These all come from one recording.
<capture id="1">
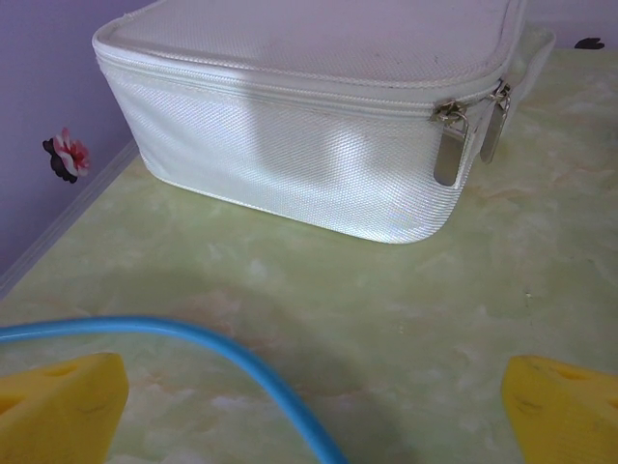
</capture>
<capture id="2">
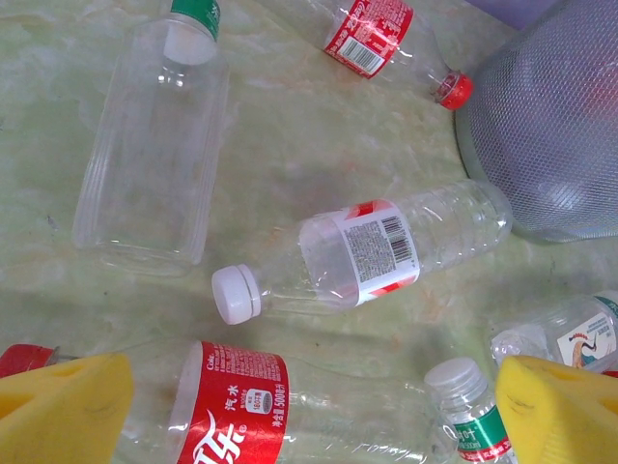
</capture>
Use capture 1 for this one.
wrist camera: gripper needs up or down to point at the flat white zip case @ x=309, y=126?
Up
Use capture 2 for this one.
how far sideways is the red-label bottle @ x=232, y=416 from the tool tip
Left: 1.5 inches
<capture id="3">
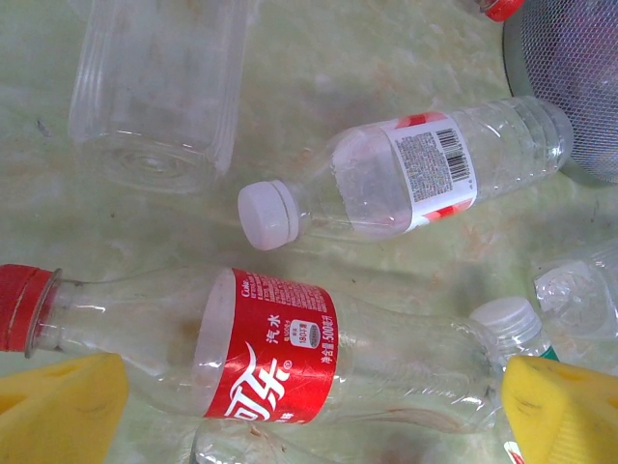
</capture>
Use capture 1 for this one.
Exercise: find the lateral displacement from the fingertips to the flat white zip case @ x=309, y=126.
Left: 0.1 inches
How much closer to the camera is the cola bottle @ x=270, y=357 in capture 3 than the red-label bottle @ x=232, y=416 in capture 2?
1.2 inches
